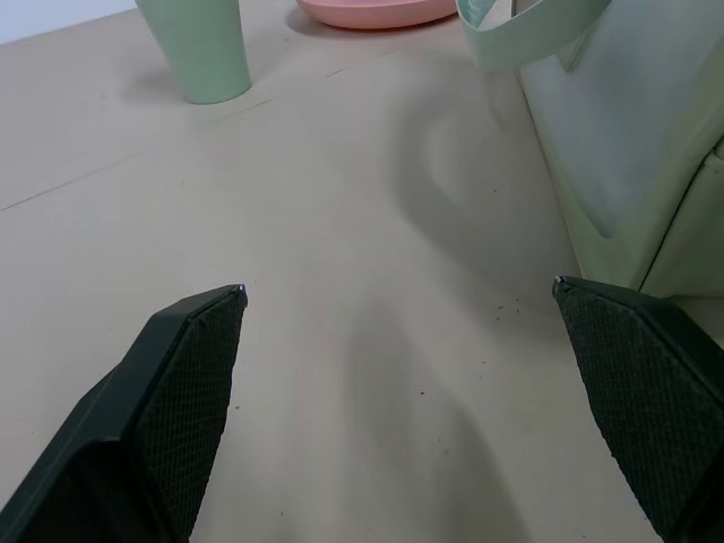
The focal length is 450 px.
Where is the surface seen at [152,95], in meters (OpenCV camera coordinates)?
(-0.164, -0.136, 0.346)

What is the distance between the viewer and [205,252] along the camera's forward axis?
20.4 cm

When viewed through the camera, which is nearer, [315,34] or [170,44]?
[170,44]

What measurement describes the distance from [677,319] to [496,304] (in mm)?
95

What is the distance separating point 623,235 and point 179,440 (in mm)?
123

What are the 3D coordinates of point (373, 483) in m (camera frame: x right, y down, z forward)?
(0.003, 0.060, 0.124)

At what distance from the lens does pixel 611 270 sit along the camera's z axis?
0.137m

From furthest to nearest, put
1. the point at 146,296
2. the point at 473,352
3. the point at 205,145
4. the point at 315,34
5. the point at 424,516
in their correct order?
the point at 315,34 > the point at 205,145 > the point at 146,296 > the point at 473,352 > the point at 424,516

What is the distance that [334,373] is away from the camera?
0.494 ft

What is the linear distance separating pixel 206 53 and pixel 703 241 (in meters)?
0.303

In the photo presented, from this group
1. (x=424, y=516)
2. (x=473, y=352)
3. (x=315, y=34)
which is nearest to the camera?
(x=424, y=516)

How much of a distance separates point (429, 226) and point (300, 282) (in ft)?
0.208

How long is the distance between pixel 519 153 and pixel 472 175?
3.2cm

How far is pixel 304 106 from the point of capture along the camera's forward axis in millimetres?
301

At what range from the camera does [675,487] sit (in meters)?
0.063

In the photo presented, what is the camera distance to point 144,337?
0.072 m

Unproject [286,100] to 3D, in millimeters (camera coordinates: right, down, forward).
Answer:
(-53, -120, 313)

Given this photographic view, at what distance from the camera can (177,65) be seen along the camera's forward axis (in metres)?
0.305

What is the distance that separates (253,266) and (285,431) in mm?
80

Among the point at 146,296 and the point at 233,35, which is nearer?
the point at 146,296

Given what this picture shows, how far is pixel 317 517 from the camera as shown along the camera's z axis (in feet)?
0.387

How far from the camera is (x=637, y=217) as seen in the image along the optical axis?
0.120 meters
